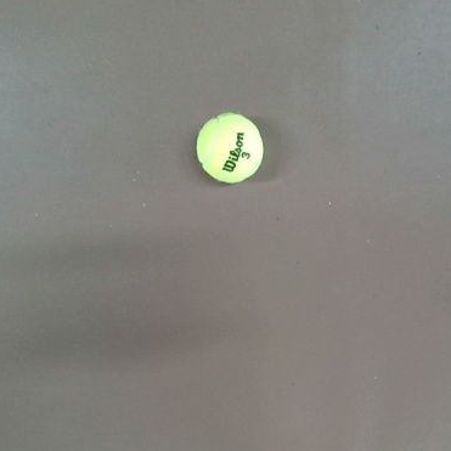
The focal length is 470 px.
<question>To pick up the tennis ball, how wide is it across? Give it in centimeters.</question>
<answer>Roughly 6.4 cm.</answer>
